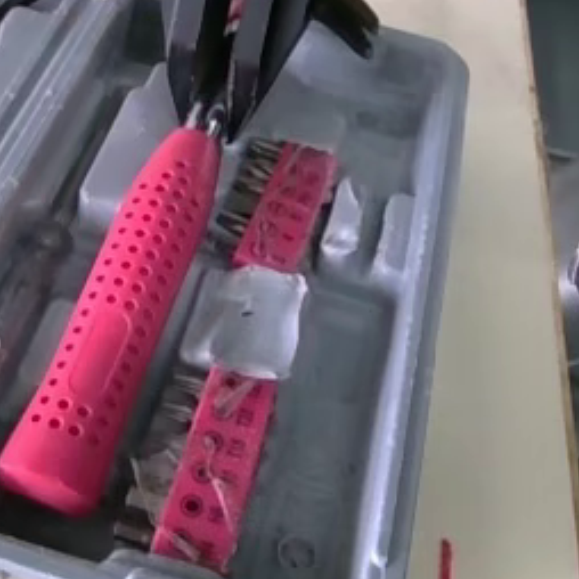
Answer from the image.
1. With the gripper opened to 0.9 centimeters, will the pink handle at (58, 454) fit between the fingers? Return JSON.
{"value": false}
